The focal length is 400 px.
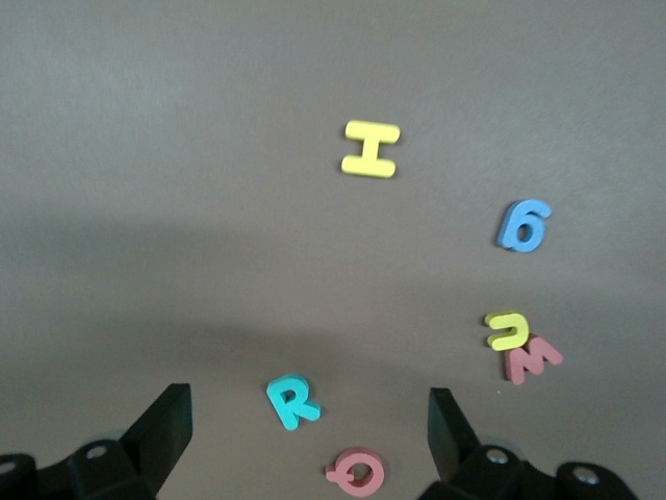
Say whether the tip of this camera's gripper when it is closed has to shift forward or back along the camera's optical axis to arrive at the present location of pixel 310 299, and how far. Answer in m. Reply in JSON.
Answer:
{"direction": "forward", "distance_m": 0.095}

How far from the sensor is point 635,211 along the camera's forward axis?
25.2cm

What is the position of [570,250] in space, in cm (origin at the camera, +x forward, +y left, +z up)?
(25.5, -14.9, 0.2)

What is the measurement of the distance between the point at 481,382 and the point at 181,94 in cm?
26.4

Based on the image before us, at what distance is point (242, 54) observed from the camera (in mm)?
238

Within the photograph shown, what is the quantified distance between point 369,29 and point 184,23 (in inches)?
4.30

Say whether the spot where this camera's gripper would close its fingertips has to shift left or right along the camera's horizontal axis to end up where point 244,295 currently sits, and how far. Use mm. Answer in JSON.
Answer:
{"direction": "left", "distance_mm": 49}

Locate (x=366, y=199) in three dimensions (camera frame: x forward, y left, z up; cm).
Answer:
(25.0, -1.9, 3.4)

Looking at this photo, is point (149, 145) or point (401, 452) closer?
point (149, 145)

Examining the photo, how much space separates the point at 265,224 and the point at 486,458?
0.606 ft

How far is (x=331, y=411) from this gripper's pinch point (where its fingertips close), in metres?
0.114

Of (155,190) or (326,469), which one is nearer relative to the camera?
(155,190)

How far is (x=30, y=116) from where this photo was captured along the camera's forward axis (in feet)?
0.795

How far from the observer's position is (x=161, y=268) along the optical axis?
25.6 centimetres

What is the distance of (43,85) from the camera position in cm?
24.0

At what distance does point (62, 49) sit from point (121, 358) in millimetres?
193

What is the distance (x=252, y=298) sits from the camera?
10.18 inches

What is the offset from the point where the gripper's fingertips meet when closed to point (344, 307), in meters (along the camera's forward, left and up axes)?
(0.095, -0.016, 0.028)

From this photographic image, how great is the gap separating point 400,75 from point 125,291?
0.715 ft

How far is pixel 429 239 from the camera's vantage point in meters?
0.254

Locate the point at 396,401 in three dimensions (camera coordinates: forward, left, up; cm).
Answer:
(26.9, -4.1, -9.8)

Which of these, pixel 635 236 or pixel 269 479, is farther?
pixel 269 479

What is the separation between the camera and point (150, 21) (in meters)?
0.235

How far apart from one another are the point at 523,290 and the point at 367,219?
0.111 metres

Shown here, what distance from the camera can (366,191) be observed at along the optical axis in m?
0.250
